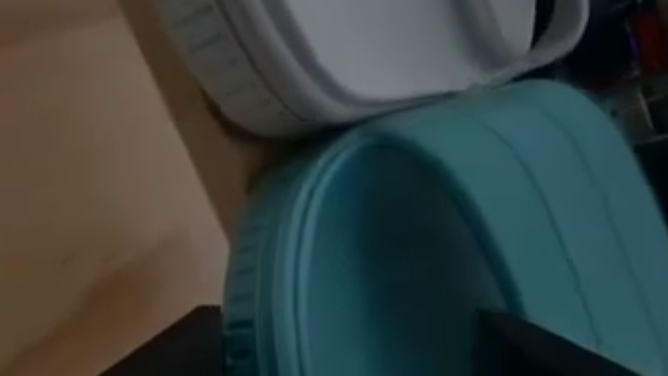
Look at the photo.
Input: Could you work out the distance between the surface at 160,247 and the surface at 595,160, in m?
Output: 0.216
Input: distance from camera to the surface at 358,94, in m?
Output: 0.140
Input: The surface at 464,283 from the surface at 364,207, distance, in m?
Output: 0.024
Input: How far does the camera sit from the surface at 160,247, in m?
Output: 0.311
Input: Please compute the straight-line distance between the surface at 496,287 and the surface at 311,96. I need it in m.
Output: 0.052
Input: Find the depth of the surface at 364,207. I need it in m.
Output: 0.121
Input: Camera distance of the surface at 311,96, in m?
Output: 0.131
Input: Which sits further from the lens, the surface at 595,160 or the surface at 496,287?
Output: surface at 595,160
